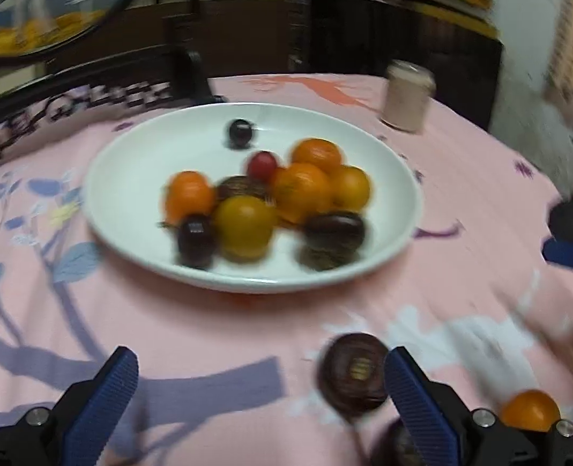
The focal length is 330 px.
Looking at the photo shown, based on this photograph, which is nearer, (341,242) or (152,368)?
(152,368)

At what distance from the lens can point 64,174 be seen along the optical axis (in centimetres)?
27.1

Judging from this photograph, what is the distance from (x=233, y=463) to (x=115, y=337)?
91 millimetres

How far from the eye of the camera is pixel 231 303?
0.597 feet

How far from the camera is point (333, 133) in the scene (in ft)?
1.057

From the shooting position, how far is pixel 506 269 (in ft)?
0.751

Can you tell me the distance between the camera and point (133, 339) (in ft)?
0.506

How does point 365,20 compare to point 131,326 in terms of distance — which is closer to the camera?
point 131,326

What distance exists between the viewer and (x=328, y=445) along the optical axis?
0.414 feet

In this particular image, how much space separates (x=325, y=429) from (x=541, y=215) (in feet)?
1.115

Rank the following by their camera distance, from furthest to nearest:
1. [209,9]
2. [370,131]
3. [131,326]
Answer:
[209,9] → [370,131] → [131,326]

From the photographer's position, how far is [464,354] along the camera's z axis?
0.169 m

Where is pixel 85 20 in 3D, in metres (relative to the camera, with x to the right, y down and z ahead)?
(-0.219, -0.249, 0.264)

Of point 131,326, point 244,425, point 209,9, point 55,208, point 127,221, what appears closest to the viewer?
point 244,425

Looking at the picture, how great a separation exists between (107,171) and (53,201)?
0.223 feet

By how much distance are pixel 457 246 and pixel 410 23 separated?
1.100 meters

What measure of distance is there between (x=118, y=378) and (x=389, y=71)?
17.68 inches

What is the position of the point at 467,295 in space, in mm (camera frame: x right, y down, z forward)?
(129, 41, 205)

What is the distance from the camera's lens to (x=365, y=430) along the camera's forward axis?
0.133m

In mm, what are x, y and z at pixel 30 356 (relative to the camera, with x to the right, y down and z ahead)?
(-140, 66, 131)

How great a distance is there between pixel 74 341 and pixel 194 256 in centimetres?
8.5

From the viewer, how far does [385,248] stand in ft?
0.589
